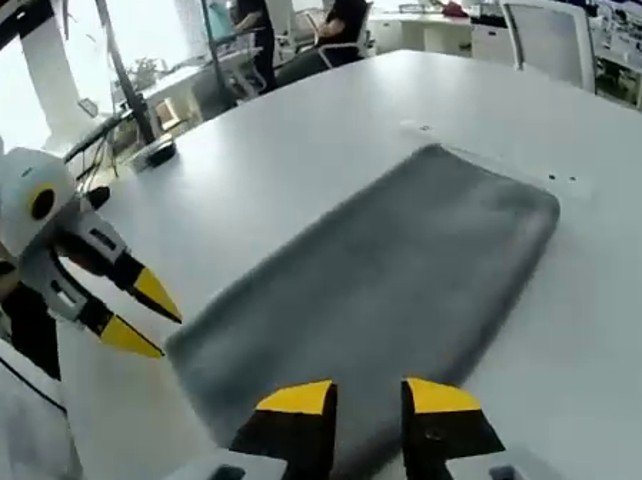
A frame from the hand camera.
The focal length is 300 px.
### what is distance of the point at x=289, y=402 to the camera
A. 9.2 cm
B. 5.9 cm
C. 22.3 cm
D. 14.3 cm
A

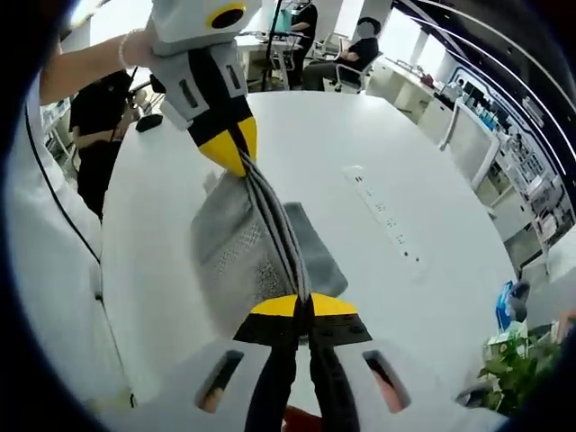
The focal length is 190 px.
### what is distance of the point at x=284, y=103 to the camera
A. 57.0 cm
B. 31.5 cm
A

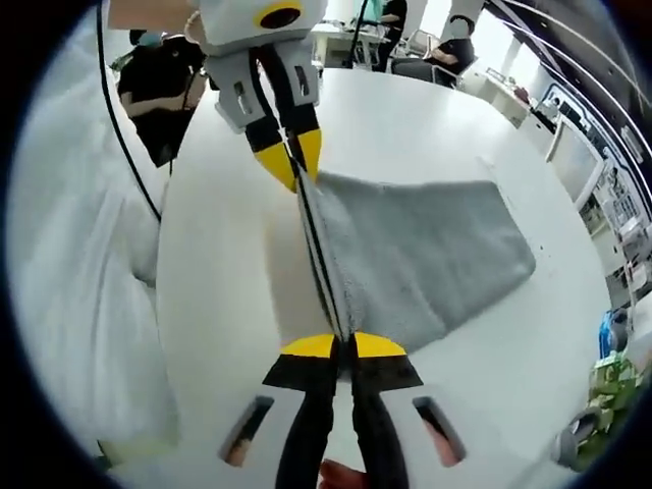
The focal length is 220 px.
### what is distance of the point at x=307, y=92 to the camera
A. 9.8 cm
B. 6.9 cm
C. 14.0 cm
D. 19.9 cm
C

